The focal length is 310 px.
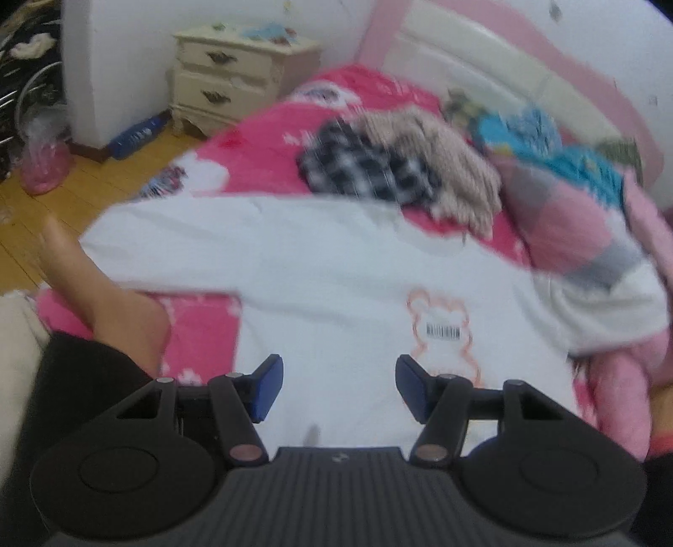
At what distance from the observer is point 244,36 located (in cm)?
89.1

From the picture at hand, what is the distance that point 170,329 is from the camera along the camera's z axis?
32.0cm

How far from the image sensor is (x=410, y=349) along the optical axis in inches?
15.40

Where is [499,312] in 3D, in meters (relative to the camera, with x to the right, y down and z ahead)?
(0.265, 0.036, 0.471)

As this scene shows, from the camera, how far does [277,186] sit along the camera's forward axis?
495mm

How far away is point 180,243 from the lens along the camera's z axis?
38.1cm

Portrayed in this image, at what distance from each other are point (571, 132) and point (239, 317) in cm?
141.4

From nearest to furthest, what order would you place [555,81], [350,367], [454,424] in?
1. [454,424]
2. [350,367]
3. [555,81]

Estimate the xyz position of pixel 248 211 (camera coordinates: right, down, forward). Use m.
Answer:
(-0.135, -0.118, 0.446)

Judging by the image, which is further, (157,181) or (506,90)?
(506,90)

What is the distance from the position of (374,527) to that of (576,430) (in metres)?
0.057

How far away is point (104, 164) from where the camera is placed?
1.028 m

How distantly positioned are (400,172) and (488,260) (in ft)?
0.758

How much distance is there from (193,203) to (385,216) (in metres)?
0.305

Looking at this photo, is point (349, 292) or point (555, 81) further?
point (555, 81)

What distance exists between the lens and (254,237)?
16.56 inches

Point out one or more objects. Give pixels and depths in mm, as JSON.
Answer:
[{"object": "cream nightstand", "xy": [236, 76], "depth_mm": 972}, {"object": "white shirt", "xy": [337, 269], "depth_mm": 418}, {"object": "beige knit", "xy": [446, 164], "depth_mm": 566}, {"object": "pink bedspread", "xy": [269, 139], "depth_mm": 573}, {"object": "pink patchwork garment", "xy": [589, 236], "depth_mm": 455}]

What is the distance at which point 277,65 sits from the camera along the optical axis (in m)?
0.909
